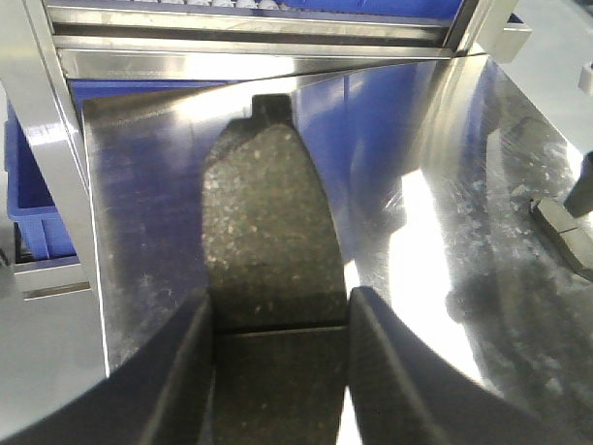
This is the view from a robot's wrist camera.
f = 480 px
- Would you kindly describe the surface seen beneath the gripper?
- A shiny, scuffed metal surface.
- Estimate depth: point [20, 31]. Answer in a sentence.
- Point [20, 31] appears at a camera distance of 47.6 cm.
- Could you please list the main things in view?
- Dark gripper fingers, a metal table, blue panels, and a small greyish object at the right.
- Looking at this photo, what's the depth of point [178, 378]? Answer in a sentence.
- The z-distance from the camera to point [178, 378] is 8.1 cm.
- Identify the one closer to the camera: point [438, 92] or point [488, 233]. Answer in a sentence.
- When point [438, 92] and point [488, 233] are compared by distance to the camera, the closer is point [488, 233].
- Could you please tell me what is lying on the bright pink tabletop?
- The tabletop is grey metal, not pink.
- Now find how far the steel desk seen at [440, 163] is from point [178, 378]. Answer in a sentence.
- The estimated distance from the steel desk seen at [440, 163] to point [178, 378] is 56.0 cm.
